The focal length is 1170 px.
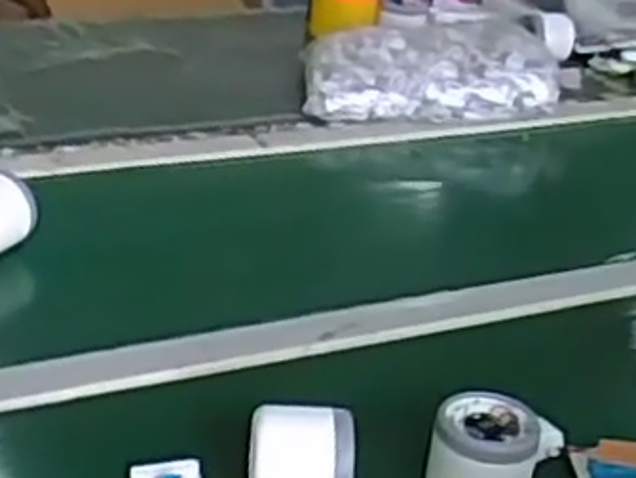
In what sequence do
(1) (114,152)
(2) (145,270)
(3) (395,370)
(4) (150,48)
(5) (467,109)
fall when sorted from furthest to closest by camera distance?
1. (4) (150,48)
2. (5) (467,109)
3. (1) (114,152)
4. (2) (145,270)
5. (3) (395,370)

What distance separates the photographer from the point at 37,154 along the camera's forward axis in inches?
41.40

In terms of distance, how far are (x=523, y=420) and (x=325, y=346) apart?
0.565 ft

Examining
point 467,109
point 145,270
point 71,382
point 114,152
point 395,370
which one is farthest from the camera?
point 467,109

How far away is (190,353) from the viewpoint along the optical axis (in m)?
0.77

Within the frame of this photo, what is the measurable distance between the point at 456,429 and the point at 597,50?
93.3cm

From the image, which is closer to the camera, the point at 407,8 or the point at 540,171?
the point at 540,171

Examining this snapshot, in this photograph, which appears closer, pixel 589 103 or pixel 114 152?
pixel 114 152

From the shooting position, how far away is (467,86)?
122.1 cm

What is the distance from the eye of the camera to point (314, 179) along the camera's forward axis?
1.12 m

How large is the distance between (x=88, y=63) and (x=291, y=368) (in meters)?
0.66

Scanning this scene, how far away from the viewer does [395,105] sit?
1202 millimetres

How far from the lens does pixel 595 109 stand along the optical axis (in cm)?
128.1

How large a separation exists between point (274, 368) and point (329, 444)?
0.14 metres

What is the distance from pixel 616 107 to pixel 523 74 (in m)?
0.13

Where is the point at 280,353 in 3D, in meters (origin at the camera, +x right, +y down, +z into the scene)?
(-0.025, 0.076, 0.774)

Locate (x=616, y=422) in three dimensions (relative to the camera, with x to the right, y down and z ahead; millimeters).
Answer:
(204, 125, 804)

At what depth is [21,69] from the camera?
124.8 cm

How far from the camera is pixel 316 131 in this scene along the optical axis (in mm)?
1181

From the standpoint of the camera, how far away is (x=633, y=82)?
1416 millimetres

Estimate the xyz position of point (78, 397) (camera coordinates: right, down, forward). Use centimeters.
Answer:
(-14.6, 9.6, 70.3)

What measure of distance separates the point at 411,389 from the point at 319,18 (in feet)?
2.51
